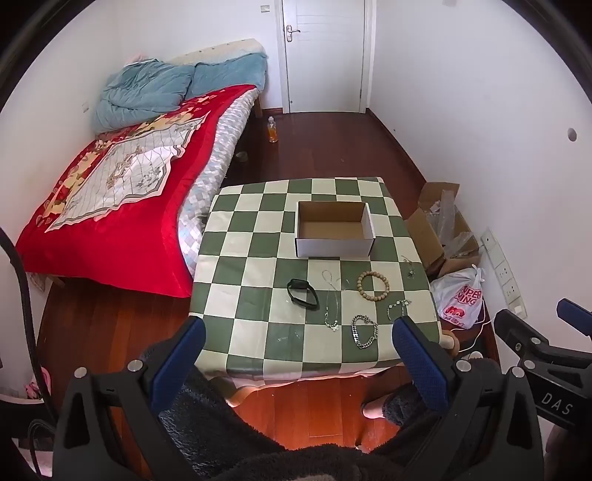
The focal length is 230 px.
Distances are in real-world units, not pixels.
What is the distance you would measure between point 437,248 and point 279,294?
0.748m

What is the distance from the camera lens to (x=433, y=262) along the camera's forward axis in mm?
872

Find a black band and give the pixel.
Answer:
[302, 292]

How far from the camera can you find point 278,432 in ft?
2.063

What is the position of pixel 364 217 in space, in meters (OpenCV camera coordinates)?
(0.175, -0.089, 0.572)

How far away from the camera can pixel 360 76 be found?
5.905 ft

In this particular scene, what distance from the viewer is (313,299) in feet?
1.583

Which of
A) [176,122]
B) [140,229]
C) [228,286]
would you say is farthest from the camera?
[176,122]

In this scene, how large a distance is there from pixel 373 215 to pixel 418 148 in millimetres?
1125

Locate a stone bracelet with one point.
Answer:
(399,307)

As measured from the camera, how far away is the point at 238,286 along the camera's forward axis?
50.6 cm

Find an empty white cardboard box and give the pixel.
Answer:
[334, 229]

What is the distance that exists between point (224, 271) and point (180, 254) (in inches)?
7.72

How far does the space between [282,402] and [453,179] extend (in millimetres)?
1344

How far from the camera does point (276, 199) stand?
0.673 metres

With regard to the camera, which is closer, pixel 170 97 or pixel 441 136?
pixel 441 136

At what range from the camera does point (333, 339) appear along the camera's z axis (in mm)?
427

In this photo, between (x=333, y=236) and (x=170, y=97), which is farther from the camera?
(x=170, y=97)

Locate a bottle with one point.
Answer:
(272, 130)

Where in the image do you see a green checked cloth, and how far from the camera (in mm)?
(251, 259), 549 mm

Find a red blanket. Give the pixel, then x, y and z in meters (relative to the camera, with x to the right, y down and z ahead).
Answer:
(110, 185), at (-0.900, -0.316, 0.788)

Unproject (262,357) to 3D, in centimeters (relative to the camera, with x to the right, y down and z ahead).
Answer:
(-6.7, 20.9, 40.9)

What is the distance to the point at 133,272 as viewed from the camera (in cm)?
68.7
